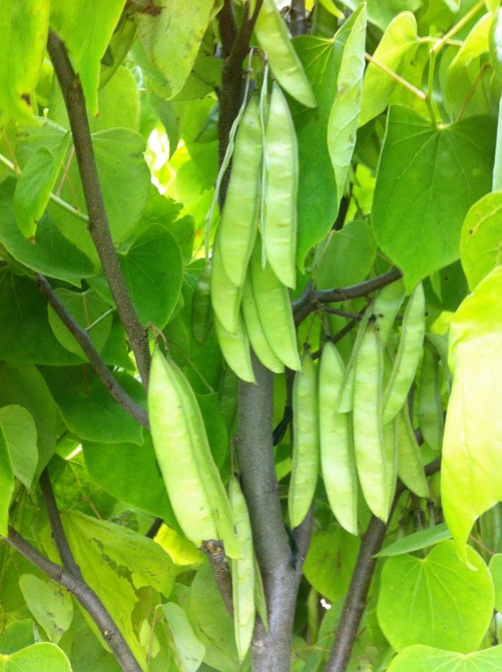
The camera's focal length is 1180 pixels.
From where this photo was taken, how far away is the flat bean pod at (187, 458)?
48.3cm.
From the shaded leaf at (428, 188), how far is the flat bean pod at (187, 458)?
17.7cm.
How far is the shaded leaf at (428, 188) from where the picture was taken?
55.5cm.
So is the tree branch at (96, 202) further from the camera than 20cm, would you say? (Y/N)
Y.
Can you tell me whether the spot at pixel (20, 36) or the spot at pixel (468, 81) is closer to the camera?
The spot at pixel (20, 36).
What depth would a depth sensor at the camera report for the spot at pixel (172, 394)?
48.4cm.
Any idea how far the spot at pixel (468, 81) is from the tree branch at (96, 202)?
19.3cm.
